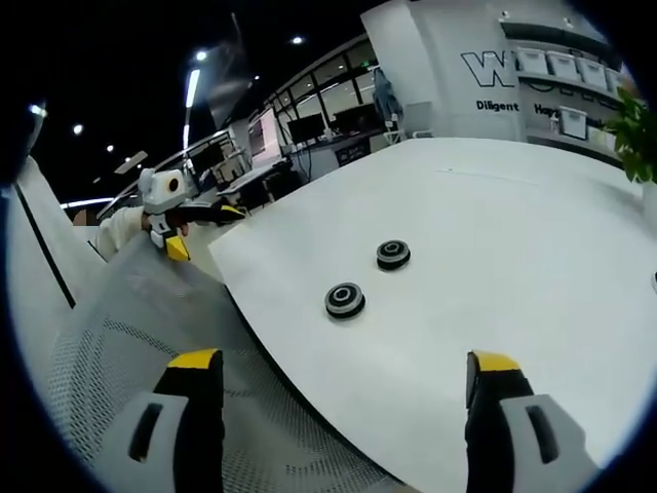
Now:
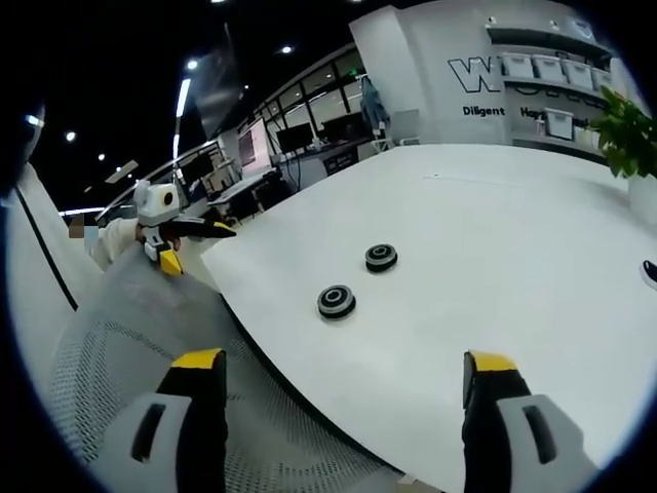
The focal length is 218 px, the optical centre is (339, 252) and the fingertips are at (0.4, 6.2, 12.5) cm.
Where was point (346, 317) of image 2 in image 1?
[355, 317]
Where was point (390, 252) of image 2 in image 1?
[403, 249]
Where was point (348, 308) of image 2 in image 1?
[357, 308]
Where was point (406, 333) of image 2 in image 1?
[417, 337]
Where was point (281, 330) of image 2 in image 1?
[287, 327]
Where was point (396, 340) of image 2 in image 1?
[407, 344]
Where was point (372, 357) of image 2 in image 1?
[380, 362]
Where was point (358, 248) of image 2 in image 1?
[370, 243]
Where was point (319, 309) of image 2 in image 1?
[327, 308]
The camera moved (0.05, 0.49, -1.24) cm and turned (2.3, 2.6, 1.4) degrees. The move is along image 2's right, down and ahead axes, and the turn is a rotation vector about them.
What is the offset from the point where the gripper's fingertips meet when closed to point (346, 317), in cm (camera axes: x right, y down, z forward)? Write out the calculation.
Same point in image 1: (355, 317)
Lens distortion: small
Without the rotation = (355, 317) rotated by (-2.3, -2.6, -1.4) degrees = (347, 326)
Shift in y = 326 - 317 = 9 px, too small to triangulate
Depth by eye ~ 23.8 cm
Right of the camera ~ 0.7 cm
Down from the camera ~ 7.3 cm
Offset = (right, down, depth) - fingertips = (0.7, 7.3, 23.8) - (0.4, 6.2, 12.5) = (0.3, 1.1, 11.3) cm
Between the fingers? no
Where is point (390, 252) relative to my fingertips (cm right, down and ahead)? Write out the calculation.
Same point in image 1: (403, 249)
Lens distortion: small
Without the rotation = (403, 249) rotated by (-2.3, -2.6, -1.4) degrees = (392, 256)
Shift in y = 256 - 252 = 4 px, too small to triangulate
Depth by eye ~ 28.6 cm
Right of the camera = (x - centre x) * depth / focal length = (390 - 339) * 28.6 / 218 = 6.7 cm
Down from the camera = (y - centre y) * depth / focal length = (252 - 252) * 28.6 / 218 = 0.0 cm
Offset = (right, down, depth) - fingertips = (6.7, 0.0, 28.6) - (0.4, 6.2, 12.5) = (6.3, -6.2, 16.1) cm
Between the fingers? no
